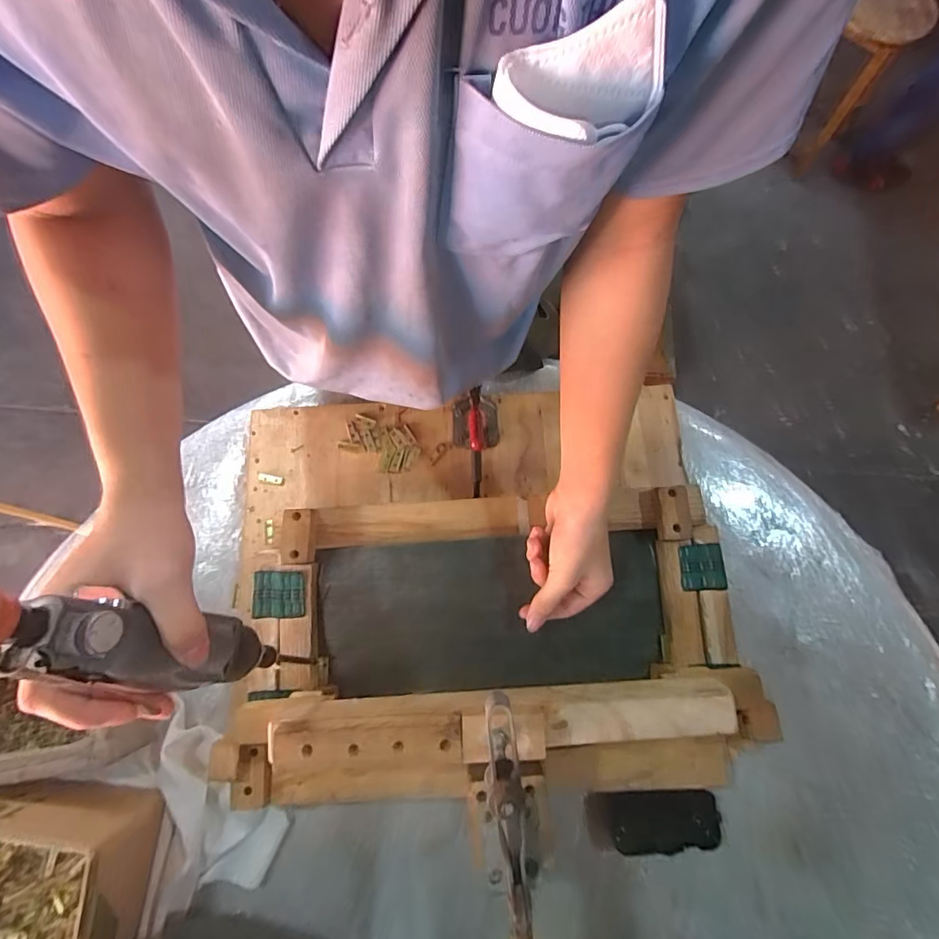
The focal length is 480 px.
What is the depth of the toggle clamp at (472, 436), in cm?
56.2
